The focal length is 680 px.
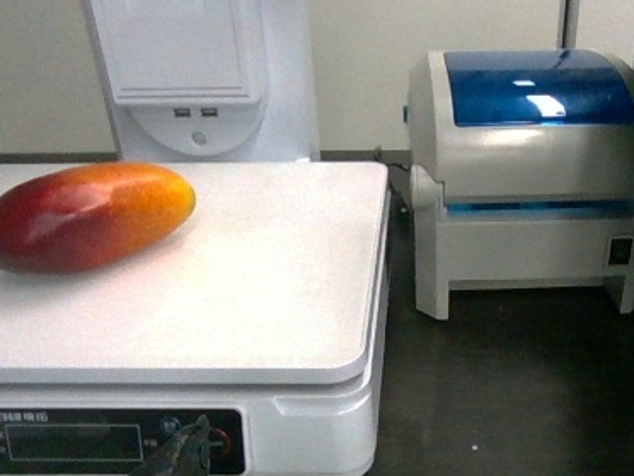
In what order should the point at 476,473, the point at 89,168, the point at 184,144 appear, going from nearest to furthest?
1. the point at 476,473
2. the point at 89,168
3. the point at 184,144

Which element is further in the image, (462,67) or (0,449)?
(462,67)

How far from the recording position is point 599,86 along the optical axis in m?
0.472

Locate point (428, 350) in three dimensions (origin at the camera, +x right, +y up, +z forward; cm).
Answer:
(8.0, -8.1, 48.5)

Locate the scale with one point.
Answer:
(234, 290)

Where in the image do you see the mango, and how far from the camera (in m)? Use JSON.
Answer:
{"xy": [84, 217], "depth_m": 0.404}

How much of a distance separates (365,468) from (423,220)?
192 millimetres

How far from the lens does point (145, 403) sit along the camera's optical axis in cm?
34.7

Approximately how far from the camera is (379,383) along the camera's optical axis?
40.3cm

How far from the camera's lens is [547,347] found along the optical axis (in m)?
0.476

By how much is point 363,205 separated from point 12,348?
242 millimetres

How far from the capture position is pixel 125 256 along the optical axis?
43.6 cm

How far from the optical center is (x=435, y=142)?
462 mm

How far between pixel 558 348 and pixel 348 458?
202mm

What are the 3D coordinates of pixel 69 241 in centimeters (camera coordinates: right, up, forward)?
(-13.5, -0.3, 40.4)

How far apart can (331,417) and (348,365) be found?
0.029 meters

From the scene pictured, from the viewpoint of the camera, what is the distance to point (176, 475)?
91 millimetres

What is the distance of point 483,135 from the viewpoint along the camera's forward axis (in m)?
0.456

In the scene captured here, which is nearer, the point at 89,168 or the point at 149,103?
the point at 89,168
